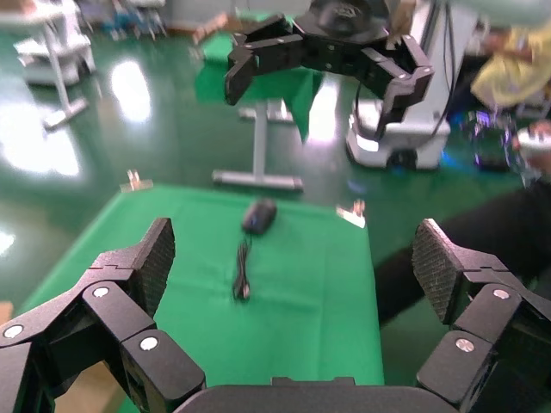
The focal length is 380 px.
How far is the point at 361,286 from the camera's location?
661mm

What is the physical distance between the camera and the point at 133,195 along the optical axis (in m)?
0.787

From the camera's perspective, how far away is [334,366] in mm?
539

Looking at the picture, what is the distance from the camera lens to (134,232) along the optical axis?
0.709 m

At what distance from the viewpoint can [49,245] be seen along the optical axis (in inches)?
63.08

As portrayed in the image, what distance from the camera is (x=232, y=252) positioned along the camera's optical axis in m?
0.696

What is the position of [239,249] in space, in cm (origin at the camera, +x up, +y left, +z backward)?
(-8.0, 6.7, -69.9)

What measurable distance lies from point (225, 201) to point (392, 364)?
0.820m

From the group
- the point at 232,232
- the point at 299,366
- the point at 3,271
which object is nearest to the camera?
the point at 299,366

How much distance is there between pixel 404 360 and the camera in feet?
4.012

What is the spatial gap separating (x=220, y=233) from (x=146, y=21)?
14.659 ft

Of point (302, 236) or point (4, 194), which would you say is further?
point (4, 194)

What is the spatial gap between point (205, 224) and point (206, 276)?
13.2 centimetres

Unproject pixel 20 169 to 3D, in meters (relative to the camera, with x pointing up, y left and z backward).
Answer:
(0.202, 1.377, -1.989)

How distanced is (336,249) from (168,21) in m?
4.523

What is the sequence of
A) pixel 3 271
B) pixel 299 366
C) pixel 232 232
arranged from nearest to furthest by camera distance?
pixel 299 366
pixel 232 232
pixel 3 271

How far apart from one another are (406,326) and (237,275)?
0.911m

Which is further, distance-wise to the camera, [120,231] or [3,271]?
[3,271]

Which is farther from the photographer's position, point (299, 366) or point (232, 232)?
point (232, 232)

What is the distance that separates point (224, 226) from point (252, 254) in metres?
0.090

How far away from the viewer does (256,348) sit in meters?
0.550

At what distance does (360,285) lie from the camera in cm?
66.3

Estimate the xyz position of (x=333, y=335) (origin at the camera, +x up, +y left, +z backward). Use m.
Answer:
(-0.200, -0.090, -0.581)
